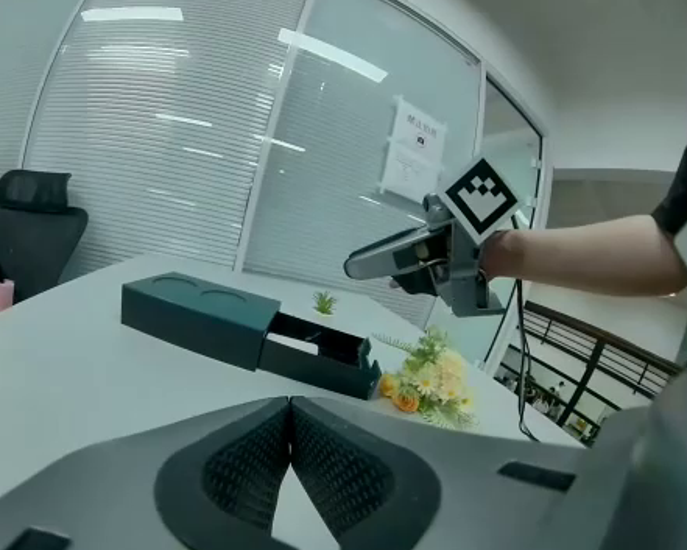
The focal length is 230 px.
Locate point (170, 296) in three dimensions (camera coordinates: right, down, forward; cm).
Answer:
(-25.5, 3.2, 28.8)

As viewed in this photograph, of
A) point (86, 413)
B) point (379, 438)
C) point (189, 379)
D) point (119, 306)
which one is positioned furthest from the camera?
point (119, 306)

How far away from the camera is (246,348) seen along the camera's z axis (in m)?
0.295

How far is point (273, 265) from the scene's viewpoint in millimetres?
977

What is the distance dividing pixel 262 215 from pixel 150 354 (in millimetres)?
765

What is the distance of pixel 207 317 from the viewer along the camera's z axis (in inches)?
11.13

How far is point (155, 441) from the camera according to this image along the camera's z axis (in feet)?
0.153

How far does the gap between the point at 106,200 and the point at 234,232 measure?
1.834 feet

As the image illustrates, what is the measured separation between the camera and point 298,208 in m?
0.971

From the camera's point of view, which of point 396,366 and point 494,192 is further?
point 396,366

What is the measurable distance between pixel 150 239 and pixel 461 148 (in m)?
1.674

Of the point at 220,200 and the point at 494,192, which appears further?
the point at 220,200

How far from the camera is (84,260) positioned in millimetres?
609

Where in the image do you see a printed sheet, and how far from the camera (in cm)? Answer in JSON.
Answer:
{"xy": [418, 151], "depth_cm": 115.4}

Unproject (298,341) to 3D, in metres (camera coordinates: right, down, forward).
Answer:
(-0.069, 0.107, 0.360)

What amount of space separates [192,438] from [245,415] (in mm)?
27

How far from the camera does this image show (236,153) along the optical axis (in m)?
0.808

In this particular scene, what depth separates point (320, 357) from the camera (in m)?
0.314
